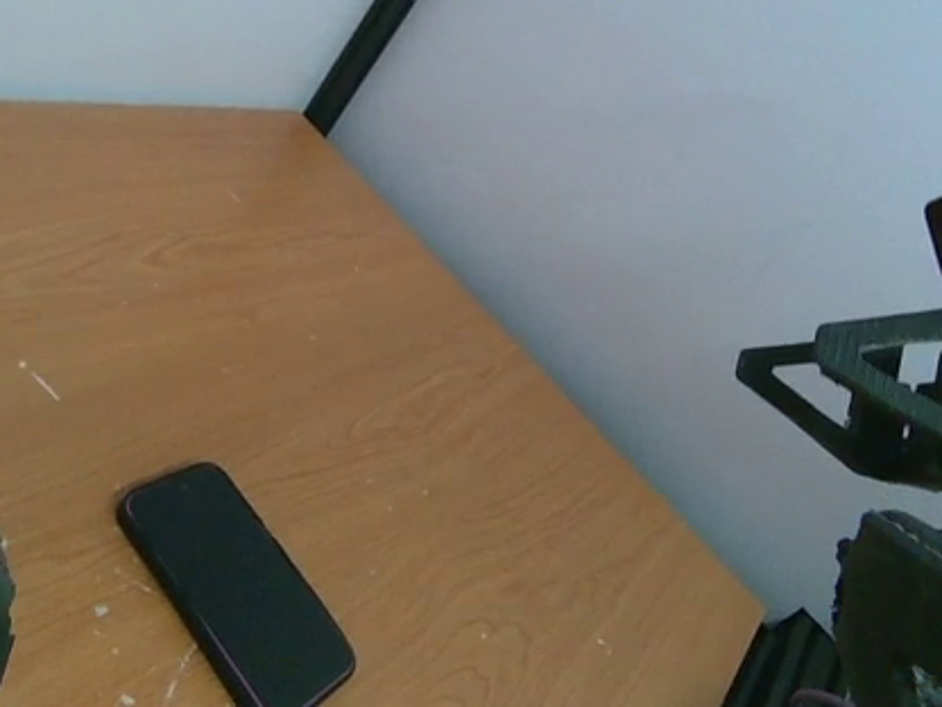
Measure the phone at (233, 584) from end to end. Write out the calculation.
Actual size: about 15.0 cm
Edges: (162, 477), (314, 705)
Apparent size = sqrt((314 - 162)^2 + (705 - 477)^2) = 274 px
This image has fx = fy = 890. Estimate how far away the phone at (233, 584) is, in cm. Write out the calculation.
Distance from the camera = focal length * actual size / apparent size = 890 * 15.0 / 274 = 48.7 cm
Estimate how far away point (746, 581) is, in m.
0.840
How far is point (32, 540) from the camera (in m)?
0.451
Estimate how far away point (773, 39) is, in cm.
79.0
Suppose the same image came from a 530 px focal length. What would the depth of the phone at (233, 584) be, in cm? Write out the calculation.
Distance from the camera = focal length * actual size / apparent size = 530 * 15.0 / 274 = 29.0 cm
